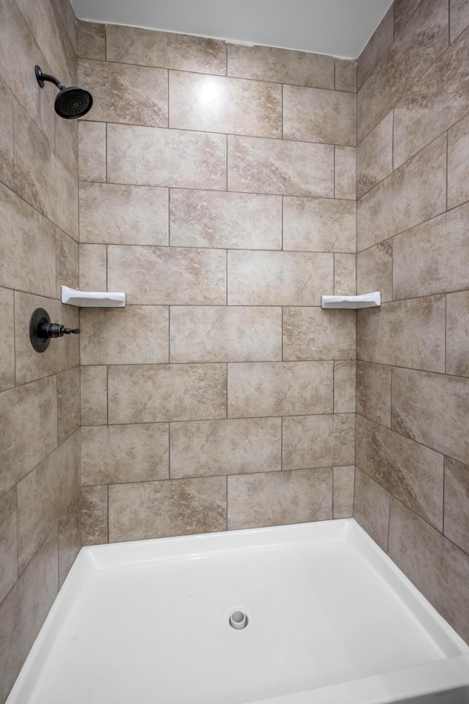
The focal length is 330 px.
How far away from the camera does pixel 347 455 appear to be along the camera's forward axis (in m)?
1.75

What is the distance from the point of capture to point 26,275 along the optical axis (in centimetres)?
105

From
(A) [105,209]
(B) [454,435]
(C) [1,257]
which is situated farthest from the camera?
(A) [105,209]

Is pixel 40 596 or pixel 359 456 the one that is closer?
pixel 40 596

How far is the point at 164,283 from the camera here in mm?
1561

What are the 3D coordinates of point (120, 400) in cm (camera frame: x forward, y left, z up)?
(155, 53, -23)

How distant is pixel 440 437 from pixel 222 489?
39.1 inches

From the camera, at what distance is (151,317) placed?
61.4 inches

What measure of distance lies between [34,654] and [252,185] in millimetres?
1992

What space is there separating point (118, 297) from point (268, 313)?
0.70 meters

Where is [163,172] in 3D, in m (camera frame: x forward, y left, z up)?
(1.56, 0.33, 0.83)

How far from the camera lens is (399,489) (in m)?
1.39

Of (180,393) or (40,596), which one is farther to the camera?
(180,393)

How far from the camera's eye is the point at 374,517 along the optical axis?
1.58 metres

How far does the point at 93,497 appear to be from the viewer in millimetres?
1561

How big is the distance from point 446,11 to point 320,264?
0.95 m

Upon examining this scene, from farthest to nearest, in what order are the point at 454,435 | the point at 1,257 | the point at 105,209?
the point at 105,209
the point at 454,435
the point at 1,257

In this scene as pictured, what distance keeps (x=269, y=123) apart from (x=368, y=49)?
57 cm

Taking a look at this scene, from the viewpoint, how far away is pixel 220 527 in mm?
1655

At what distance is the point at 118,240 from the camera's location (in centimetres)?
154

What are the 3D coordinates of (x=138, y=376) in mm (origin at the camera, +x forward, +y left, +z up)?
(1561, 448, -114)

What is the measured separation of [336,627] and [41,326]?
1.48m

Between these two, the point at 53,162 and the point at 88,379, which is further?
the point at 88,379
